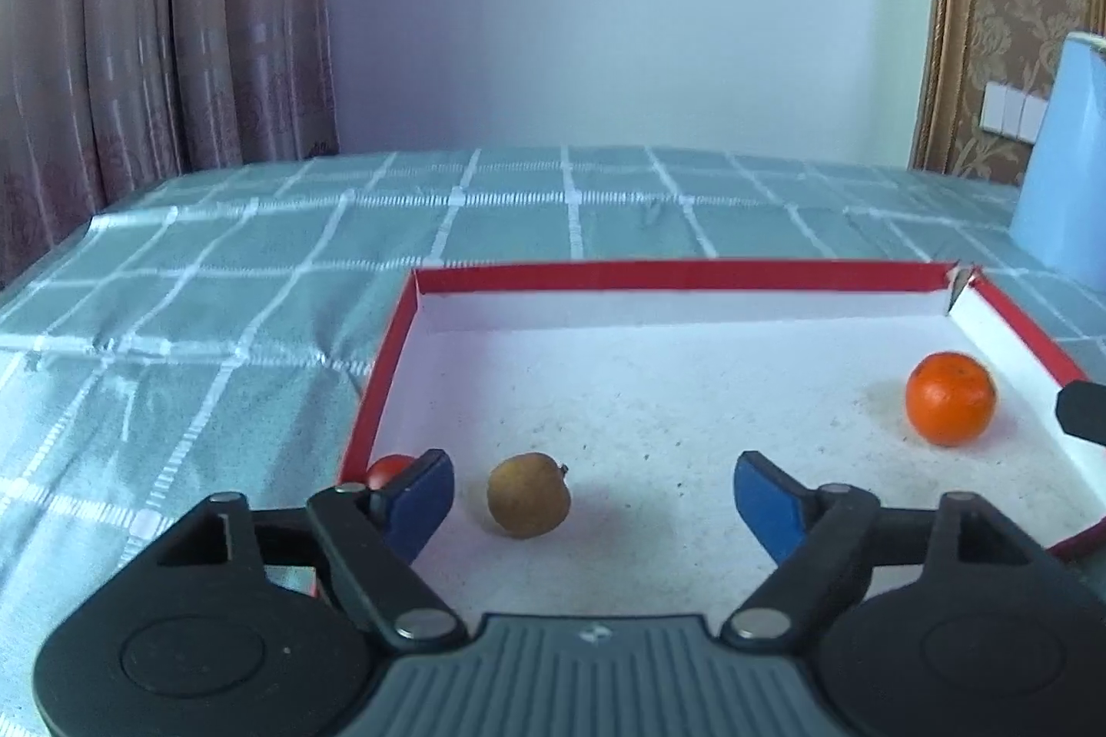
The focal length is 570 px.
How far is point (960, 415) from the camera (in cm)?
20.5
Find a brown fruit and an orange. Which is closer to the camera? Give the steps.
Brown fruit: at (526, 491), depth ≈ 16.9 cm
Orange: at (949, 390), depth ≈ 20.7 cm
Depths: 16.9 < 20.7
Closer to the camera: brown fruit
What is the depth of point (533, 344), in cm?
27.2
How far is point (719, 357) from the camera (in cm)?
26.8
